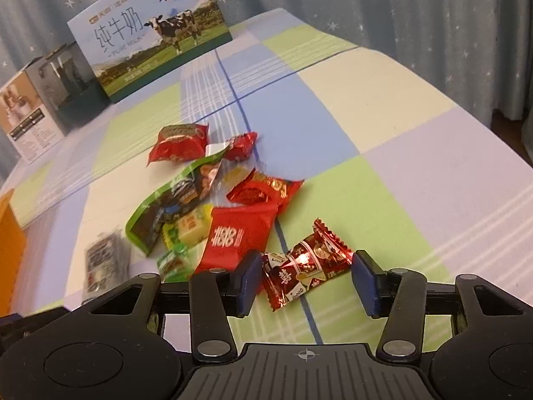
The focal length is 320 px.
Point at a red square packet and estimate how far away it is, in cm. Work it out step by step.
Location: (242, 229)
Endpoints: (210, 230), (265, 246)
Span in pixels = sqrt((265 - 210)**2 + (246 - 230)**2) = 57 px
True span ~ 3.6 cm
Distance = focal length * true span / span in pixels = 320 * 3.6 / 57 = 20.2 cm
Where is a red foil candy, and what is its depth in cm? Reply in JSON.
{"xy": [322, 256], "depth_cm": 17.5}
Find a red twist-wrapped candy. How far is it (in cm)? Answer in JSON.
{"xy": [179, 143], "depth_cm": 28.7}
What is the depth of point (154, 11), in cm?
46.9
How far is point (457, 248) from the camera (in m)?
0.16
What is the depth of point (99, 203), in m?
0.30
